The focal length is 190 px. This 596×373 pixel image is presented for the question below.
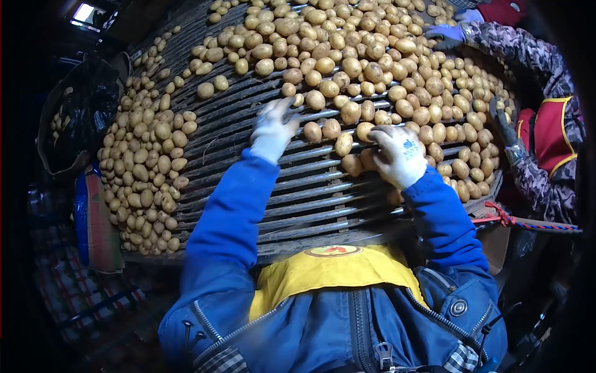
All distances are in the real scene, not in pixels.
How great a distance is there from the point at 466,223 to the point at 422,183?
0.384ft

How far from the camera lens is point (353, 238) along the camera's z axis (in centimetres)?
42.6

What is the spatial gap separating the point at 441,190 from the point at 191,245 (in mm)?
429

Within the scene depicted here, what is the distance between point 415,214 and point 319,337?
263mm

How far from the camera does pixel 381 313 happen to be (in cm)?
13.1

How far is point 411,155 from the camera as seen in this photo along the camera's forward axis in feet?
0.910

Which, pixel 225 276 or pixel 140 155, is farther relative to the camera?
pixel 140 155

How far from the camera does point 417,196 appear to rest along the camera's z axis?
0.268m

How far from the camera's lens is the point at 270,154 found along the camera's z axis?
13.68 inches

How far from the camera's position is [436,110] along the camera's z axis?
0.373 metres

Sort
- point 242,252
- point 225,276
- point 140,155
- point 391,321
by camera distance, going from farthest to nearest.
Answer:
point 140,155 > point 242,252 > point 225,276 > point 391,321

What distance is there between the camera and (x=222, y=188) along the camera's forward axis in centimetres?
31.4

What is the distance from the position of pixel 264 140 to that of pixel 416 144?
27.9 cm

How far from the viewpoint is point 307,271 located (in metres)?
0.193

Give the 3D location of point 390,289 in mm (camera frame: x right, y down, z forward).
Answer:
(90, 103, 156)

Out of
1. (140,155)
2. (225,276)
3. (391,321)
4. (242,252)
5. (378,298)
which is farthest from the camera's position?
(140,155)

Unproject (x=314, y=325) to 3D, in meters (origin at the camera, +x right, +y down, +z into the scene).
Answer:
(0.012, 0.119, 0.132)

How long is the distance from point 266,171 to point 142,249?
25.34 inches

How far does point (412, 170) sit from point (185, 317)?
37.4 centimetres

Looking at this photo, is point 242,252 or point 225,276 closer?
point 225,276

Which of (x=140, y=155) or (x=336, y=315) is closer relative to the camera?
(x=336, y=315)

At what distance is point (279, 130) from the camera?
346 millimetres

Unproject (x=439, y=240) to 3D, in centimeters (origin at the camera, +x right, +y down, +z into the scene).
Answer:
(23.1, 8.9, 24.5)
